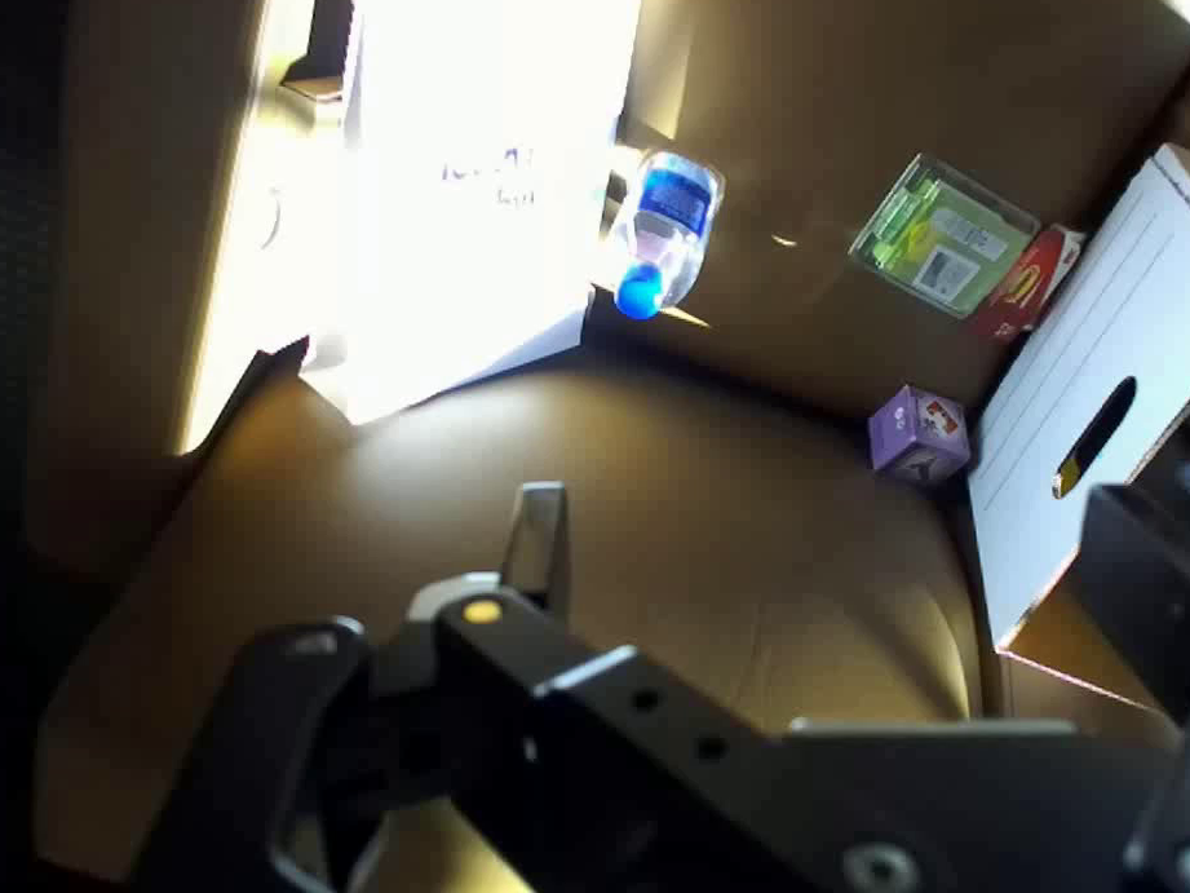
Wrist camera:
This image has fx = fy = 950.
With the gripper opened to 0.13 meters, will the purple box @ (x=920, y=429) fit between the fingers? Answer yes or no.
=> Yes.
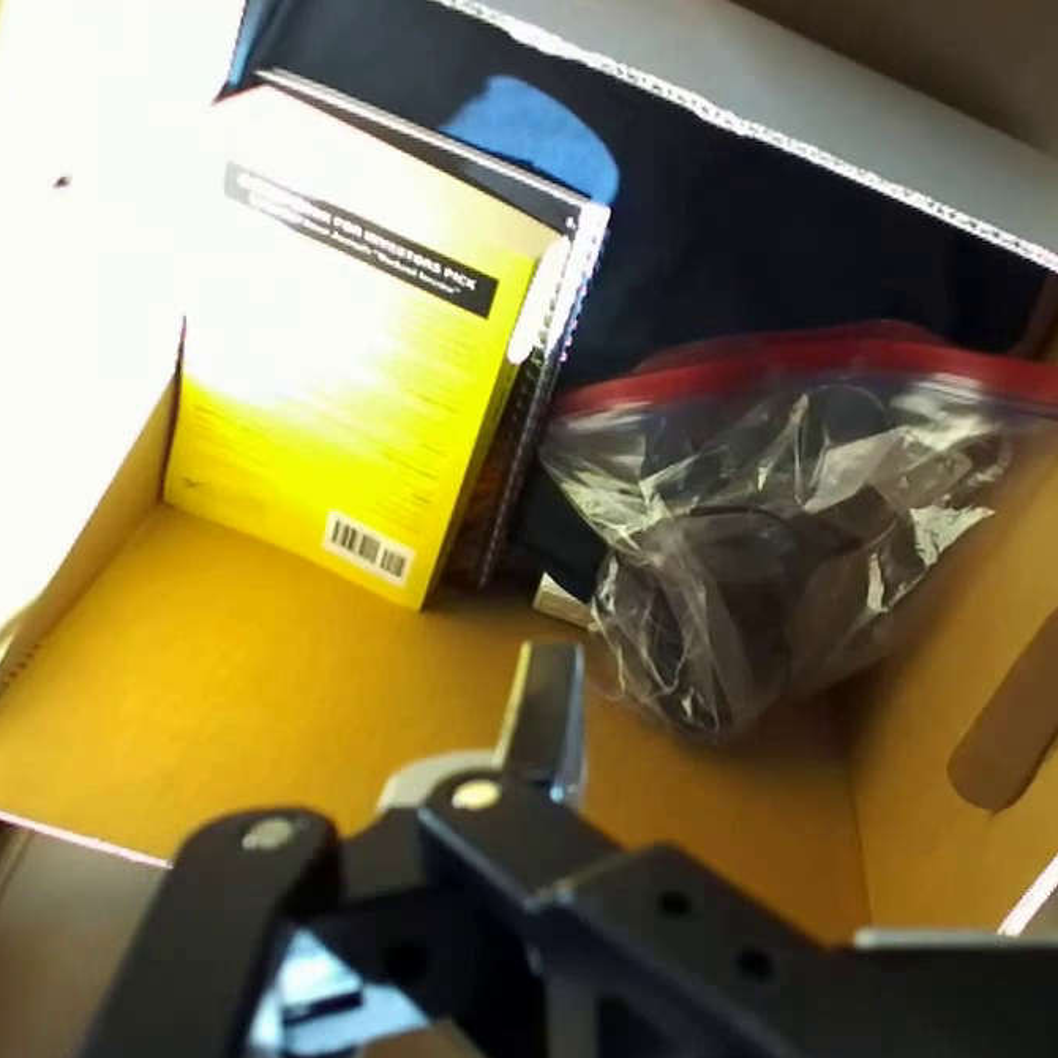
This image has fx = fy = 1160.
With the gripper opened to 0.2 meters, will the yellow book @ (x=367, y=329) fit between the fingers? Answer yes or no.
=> Yes.
